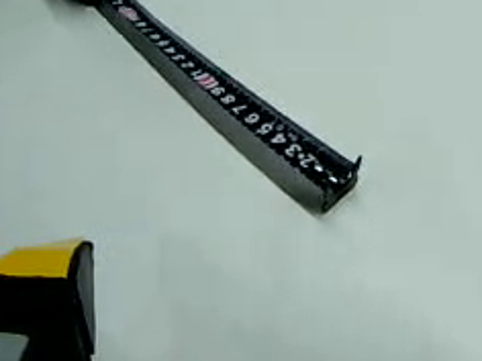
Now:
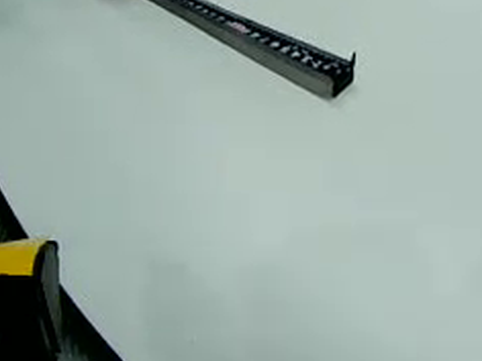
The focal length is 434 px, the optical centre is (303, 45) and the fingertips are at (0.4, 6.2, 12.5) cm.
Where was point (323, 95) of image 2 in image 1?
[311, 207]
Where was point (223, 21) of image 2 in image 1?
[191, 64]
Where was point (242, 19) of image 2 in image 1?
[215, 63]
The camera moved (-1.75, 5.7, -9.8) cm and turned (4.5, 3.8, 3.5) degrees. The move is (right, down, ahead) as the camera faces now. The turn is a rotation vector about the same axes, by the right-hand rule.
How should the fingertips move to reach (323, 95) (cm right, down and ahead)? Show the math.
In image 1: (311, 207)
Lens distortion: small
With the camera's turn undone = (311, 207) rotated by (-4.5, -3.8, -3.5) degrees = (293, 247)
Shift in y = 247 − 95 = 152 px
Pixels from centre = 247 − 45 = 202 px
Depth = (focal length × move down − pixels from centre × move ahead) ÷ shift = (434 × 5.7 − 202 × (-9.8)) ÷ 152 = (2473.8 − (-1979.6)) ÷ 152 = 4453.4 ÷ 152 = 29.3 cm
Right of the camera = (x − centre x) × depth ÷ focal length = (323 − 303) × 29.3 ÷ 434 = 1.4 cm
Down from the camera = (y − centre y) × depth ÷ focal length = (95 − 45) × 29.3 ÷ 434 = 3.4 cm
From the fingertips = (right, down, depth) − fingertips = (1.4, 3.4, 29.3) − (0.4, 6.2, 12.5) = (1.0, -2.8, 16.8) cm
Would closing now pinch that exact spot? no
